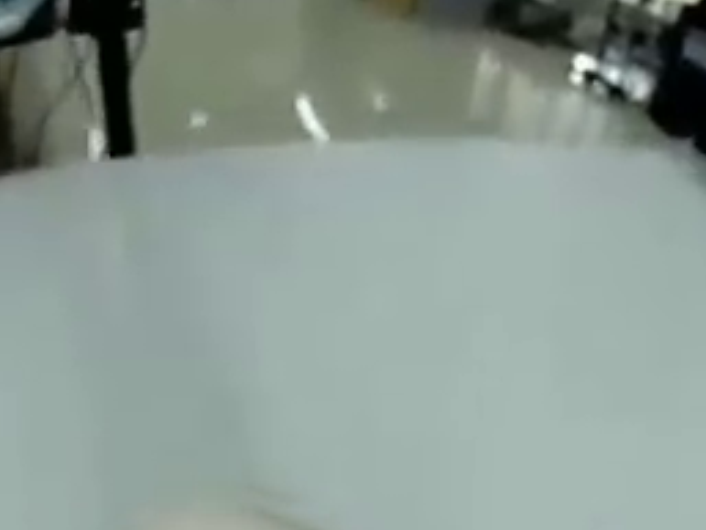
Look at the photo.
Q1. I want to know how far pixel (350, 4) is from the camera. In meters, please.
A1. The camera is 4.775 m from pixel (350, 4).

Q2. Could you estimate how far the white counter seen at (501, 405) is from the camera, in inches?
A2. Estimated at 13.8 in.

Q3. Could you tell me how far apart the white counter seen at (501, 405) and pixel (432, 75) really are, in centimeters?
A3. Roughly 360.4 cm in a straight line.

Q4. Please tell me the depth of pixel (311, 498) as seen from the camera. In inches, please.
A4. About 10.8 in from the camera.

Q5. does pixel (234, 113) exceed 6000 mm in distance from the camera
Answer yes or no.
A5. No.

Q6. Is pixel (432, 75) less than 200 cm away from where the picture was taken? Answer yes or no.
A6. No.

